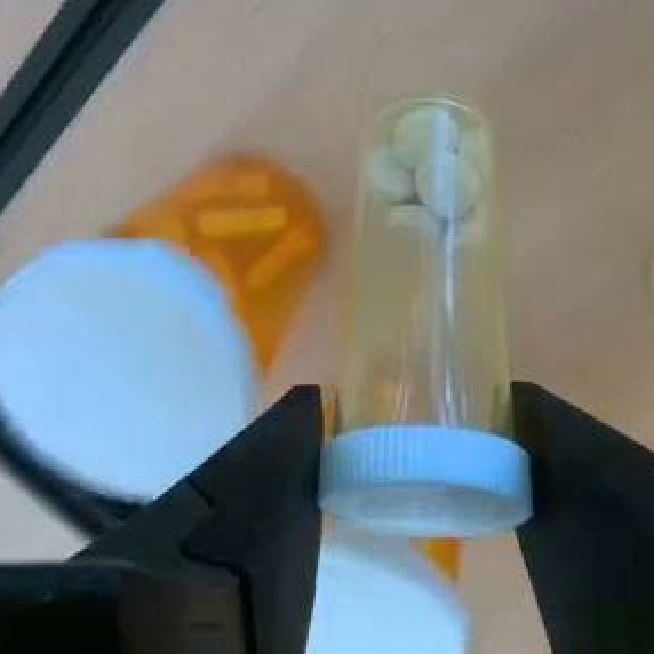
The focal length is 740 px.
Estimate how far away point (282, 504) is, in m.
0.073
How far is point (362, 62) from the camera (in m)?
0.154
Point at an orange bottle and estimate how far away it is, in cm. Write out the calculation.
Position in the image: (234, 236)
Edge pixels: (180, 183), (303, 299)
Size in the image = √((303 - 180)² + (299 - 183)²) = 169 px
Real size ≈ 3.8 cm
Depth = focal length · real size / size in the image = 740 · 3.8 / 169 = 16.6 cm
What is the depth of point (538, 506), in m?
0.090
